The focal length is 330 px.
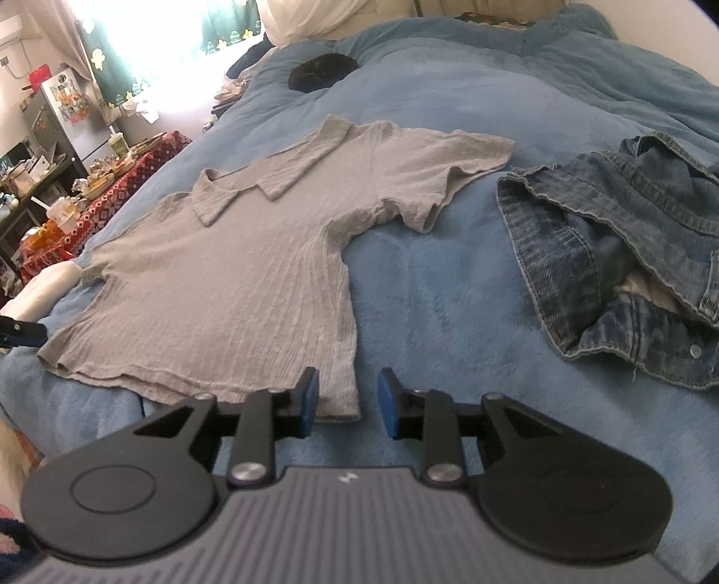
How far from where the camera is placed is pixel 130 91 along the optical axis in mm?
1790

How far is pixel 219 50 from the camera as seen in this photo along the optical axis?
60.33 inches

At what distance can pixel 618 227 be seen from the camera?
136 mm

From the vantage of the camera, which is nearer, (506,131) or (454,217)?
(454,217)

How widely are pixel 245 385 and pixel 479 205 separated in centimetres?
19.4

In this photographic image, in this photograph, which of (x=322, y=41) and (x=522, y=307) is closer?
(x=522, y=307)

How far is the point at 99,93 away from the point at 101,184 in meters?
1.596

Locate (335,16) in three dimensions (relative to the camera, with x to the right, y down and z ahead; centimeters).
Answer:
(-7.6, -144.2, 126.7)

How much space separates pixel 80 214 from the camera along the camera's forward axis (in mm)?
1078

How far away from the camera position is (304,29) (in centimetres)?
132.8

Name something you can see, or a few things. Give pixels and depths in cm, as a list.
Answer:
- shirt [224,287]: 26.8 cm

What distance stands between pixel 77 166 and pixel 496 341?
305.3 centimetres

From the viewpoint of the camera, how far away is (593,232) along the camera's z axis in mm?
147

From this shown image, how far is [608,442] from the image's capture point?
0.099m

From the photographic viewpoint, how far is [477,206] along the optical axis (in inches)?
8.57

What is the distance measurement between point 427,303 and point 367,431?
0.254 ft

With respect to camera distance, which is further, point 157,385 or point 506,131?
point 506,131

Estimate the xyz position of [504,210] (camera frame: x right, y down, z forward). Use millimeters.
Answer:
(104, -58, 202)
